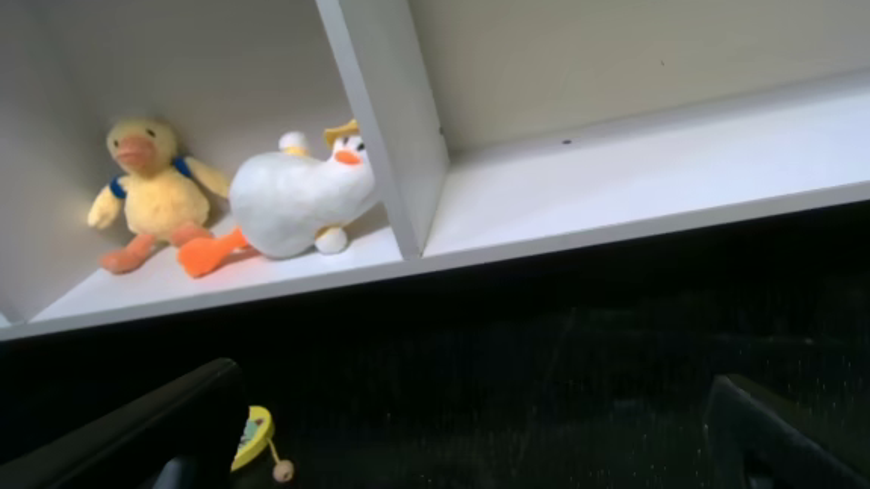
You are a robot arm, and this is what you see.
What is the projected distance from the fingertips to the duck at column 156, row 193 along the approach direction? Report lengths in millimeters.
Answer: Close to 302 mm.
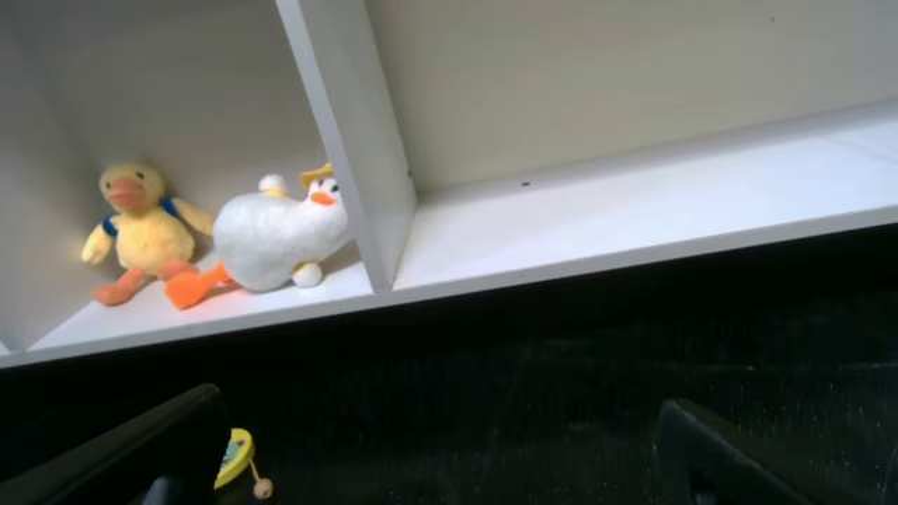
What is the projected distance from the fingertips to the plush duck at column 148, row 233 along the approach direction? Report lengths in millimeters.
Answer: Close to 301 mm.
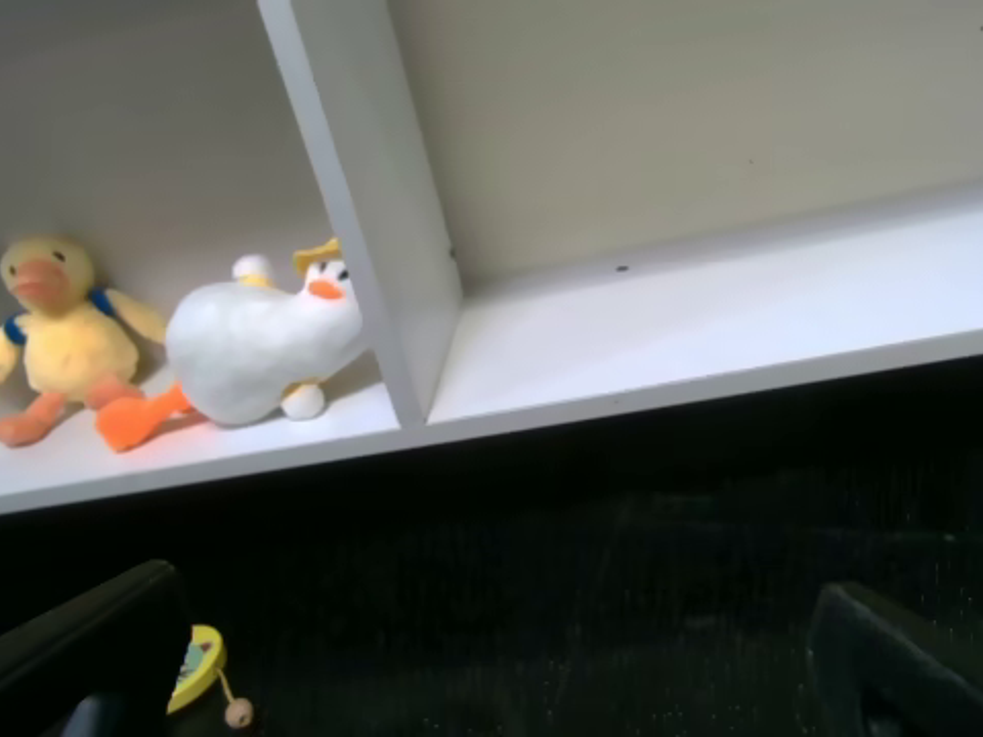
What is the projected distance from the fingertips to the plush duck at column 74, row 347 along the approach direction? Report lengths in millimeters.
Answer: Close to 300 mm.
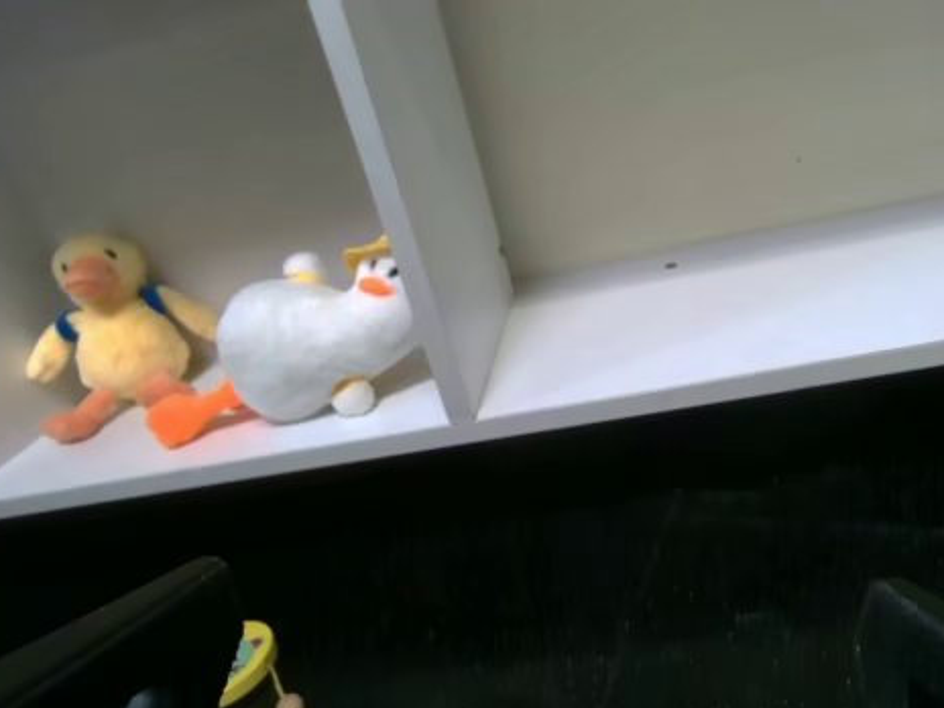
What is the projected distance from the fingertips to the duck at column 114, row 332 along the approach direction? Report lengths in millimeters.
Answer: Close to 302 mm.
